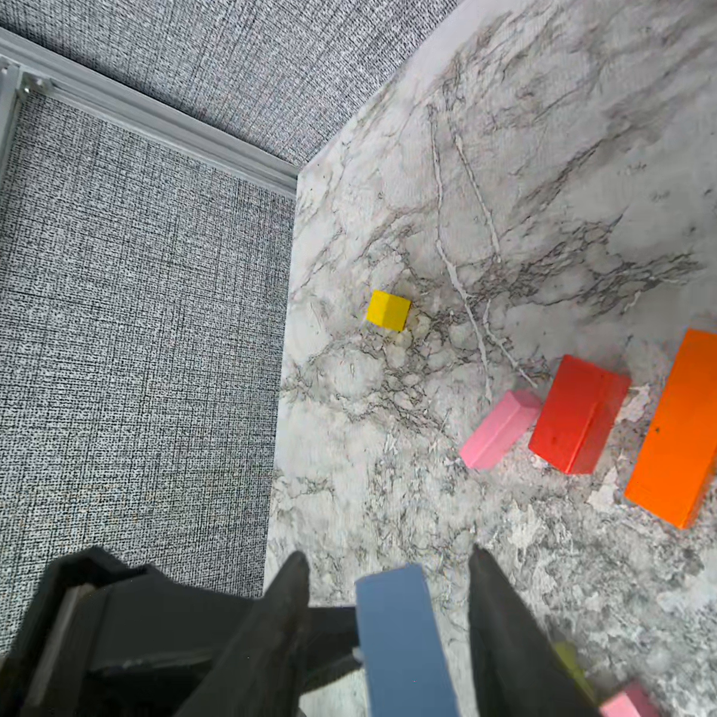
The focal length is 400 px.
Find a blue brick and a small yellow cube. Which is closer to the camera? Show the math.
Blue brick: pixel (397, 639), depth ≈ 8.0 cm
Small yellow cube: pixel (387, 310), depth ≈ 40.4 cm
Compare the depths: 8.0 < 40.4
Closer: blue brick
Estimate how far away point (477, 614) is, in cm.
8.6
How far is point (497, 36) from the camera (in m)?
0.376
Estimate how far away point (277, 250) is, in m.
0.766
